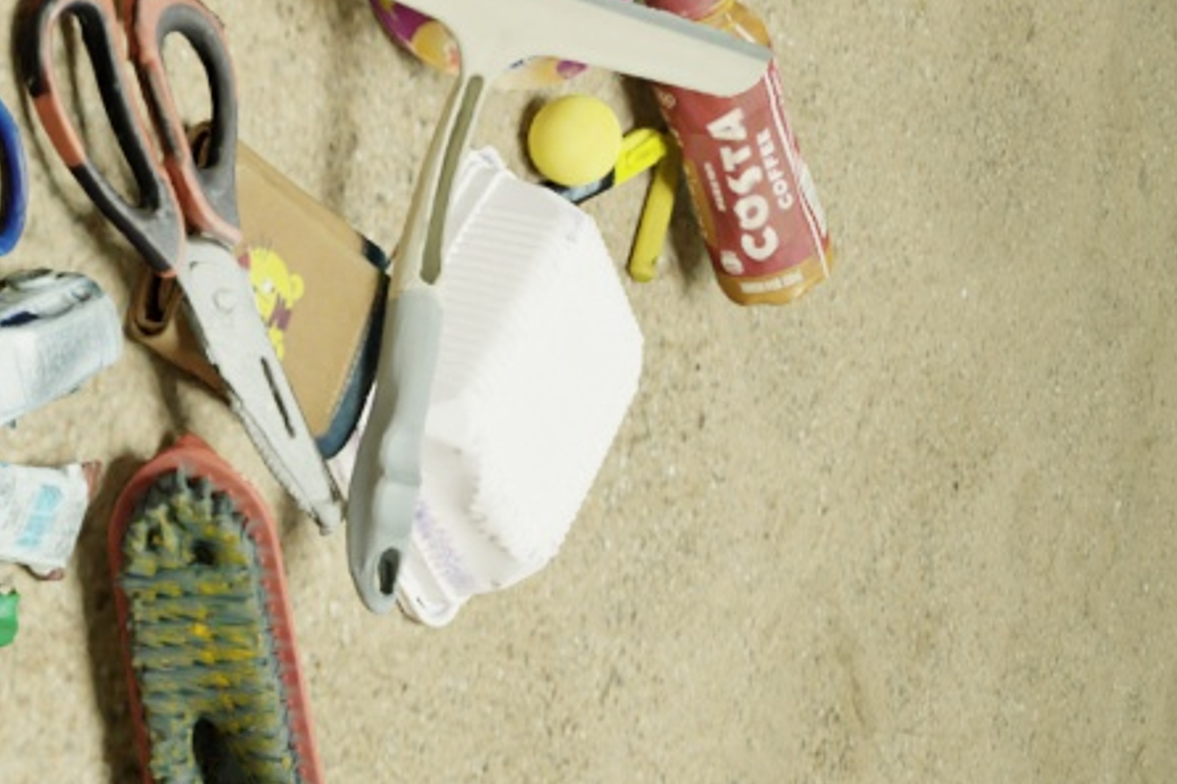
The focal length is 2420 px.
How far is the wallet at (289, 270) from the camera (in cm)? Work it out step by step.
Edges: (144, 280), (352, 437)
Physical size ≈ 9.5 cm
Apparent size = √((352 - 144)² + (437 - 280)²) = 261 px
Depth = focal length · physical size / apparent size = 2420 · 9.5 / 261 = 88.1 cm
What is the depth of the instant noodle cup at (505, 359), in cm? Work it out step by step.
Edges: (493, 153), (430, 627)
Physical size ≈ 19.7 cm
Apparent size = √((493 - 430)² + (627 - 153)²) = 478 px
Depth = focal length · physical size / apparent size = 2420 · 19.7 / 478 = 99.7 cm
